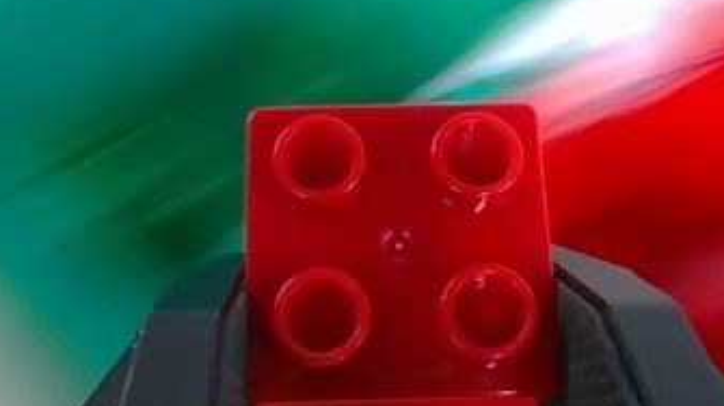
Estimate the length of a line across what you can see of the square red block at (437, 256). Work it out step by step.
Real size: about 3.1 cm
Edge pixels: (246, 262), (549, 254)
Size in the image = sqrt((549 - 246)^2 + (262 - 254)^2) = 303 px
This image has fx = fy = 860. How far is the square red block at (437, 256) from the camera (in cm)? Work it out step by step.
Depth = focal length * real size / size in the image = 860 * 3.1 / 303 = 8.8 cm
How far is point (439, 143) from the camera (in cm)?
8.9
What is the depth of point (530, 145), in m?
0.09
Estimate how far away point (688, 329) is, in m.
0.07
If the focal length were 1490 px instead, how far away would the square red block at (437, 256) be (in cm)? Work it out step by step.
Depth = focal length * real size / size in the image = 1490 * 3.1 / 303 = 15.2 cm
